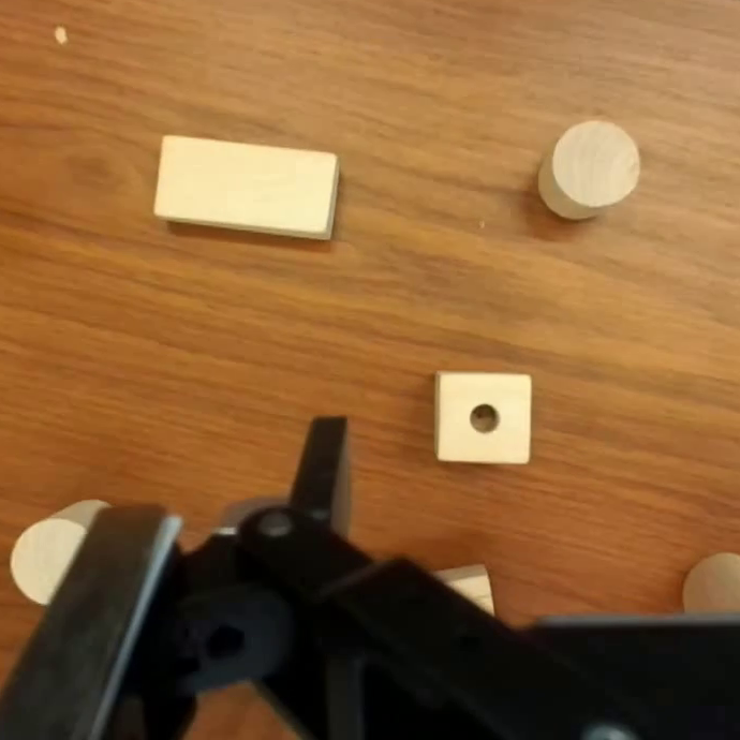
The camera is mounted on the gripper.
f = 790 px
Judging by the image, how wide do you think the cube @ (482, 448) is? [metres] ~0.031 metres
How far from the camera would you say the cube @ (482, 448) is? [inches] ~9.9 inches
